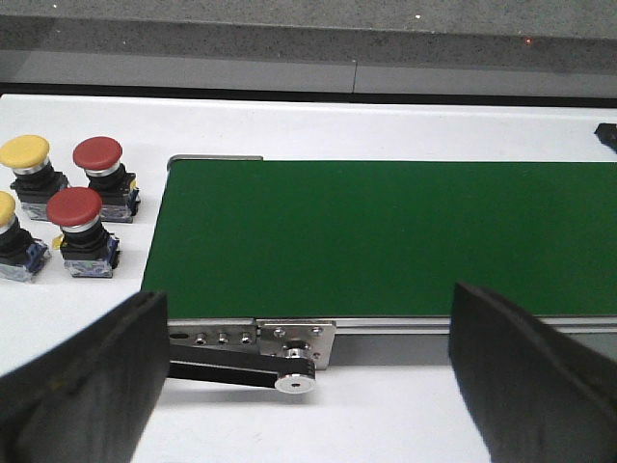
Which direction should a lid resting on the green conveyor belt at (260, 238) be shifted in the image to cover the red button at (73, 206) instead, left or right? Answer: Left.
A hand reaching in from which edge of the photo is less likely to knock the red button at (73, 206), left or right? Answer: Right.
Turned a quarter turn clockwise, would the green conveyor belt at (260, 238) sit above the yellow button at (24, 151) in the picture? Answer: No.
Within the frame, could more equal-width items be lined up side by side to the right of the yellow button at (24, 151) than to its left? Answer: Yes.
